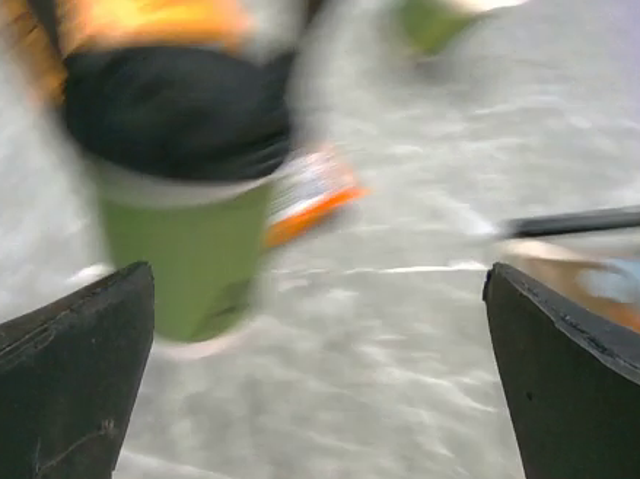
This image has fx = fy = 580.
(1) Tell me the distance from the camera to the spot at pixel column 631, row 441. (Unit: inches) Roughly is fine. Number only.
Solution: 3
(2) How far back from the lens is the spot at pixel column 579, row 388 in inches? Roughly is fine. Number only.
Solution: 4
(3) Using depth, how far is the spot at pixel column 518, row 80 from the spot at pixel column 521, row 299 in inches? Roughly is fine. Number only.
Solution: 20
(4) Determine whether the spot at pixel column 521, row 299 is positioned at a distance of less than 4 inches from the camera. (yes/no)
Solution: no
